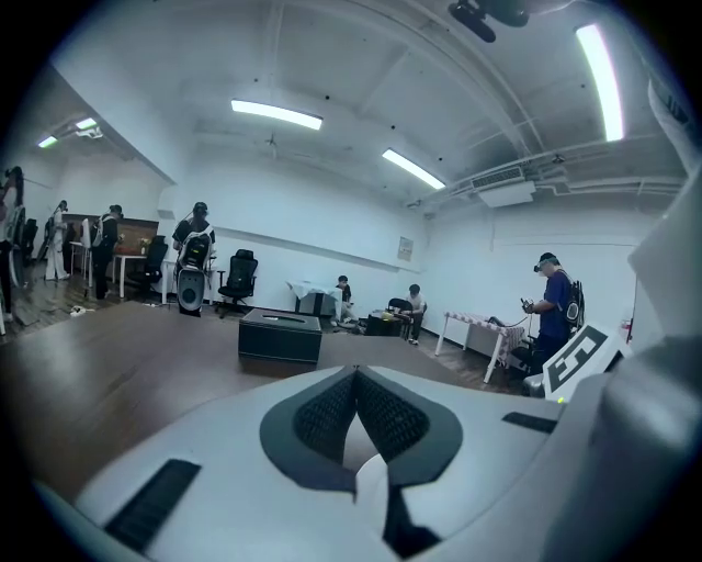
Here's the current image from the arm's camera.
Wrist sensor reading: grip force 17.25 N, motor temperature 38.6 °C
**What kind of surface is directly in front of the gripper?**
It is a dark brown tabletop.

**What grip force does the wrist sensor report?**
17.25 N

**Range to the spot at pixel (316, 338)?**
About 0.44 m.

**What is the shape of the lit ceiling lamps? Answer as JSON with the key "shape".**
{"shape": "long rectangular bar"}

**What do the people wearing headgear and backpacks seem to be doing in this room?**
Possibly collecting data with wearable equipment

